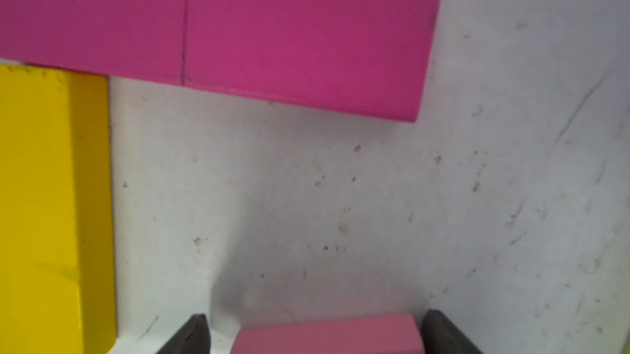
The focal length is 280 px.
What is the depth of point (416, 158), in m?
0.089
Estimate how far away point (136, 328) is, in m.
0.107
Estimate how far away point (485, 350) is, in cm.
9.9
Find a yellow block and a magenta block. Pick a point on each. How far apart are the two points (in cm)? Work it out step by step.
Yellow block: pixel (40, 111), depth ≈ 7.9 cm
Magenta block: pixel (291, 39), depth ≈ 7.1 cm
Difference in the image plane ≈ 7.3 cm
Depth difference = 7.9 − 7.1 = 0.8 cm
Straight-line distance = √(difference in the image plane² + depth difference²) = √(7.3² + 0.8²) = 7.3 cm
